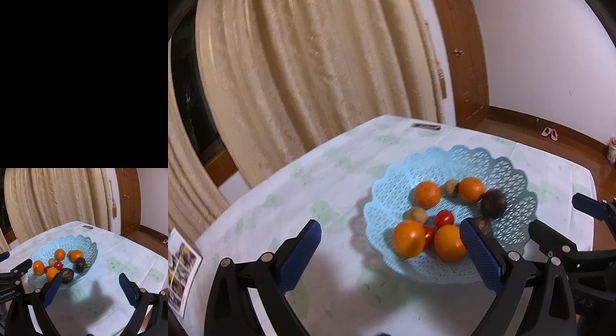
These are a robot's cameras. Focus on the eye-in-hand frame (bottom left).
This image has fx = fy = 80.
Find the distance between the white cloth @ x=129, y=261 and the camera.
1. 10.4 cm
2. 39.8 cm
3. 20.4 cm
3.

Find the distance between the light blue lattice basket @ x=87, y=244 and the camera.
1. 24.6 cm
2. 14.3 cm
1.

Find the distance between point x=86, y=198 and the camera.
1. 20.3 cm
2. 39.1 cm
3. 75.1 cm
3.

